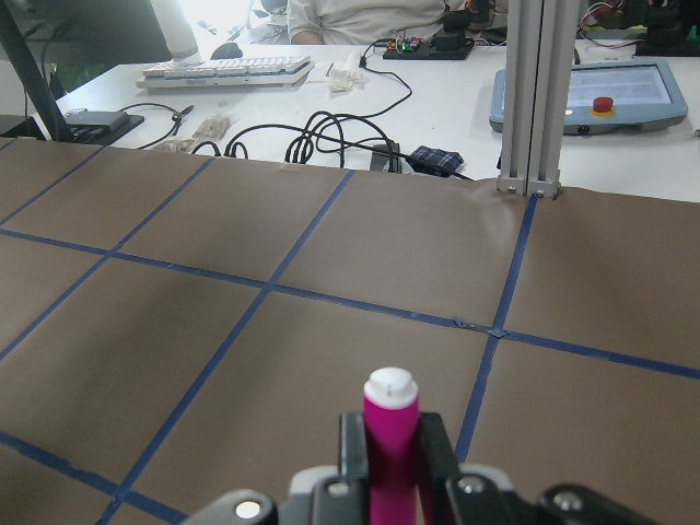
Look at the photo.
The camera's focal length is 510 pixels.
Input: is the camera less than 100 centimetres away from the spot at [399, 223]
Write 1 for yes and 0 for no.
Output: 1
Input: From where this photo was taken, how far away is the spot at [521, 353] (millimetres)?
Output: Roughly 447 millimetres.
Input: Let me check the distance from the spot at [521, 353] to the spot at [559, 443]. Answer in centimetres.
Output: Roughly 8.6 centimetres.
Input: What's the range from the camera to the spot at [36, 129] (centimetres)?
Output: Roughly 106.3 centimetres.
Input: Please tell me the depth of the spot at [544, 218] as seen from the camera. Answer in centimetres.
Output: Roughly 57.7 centimetres.
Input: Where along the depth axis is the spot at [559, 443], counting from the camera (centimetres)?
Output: Roughly 38.2 centimetres.
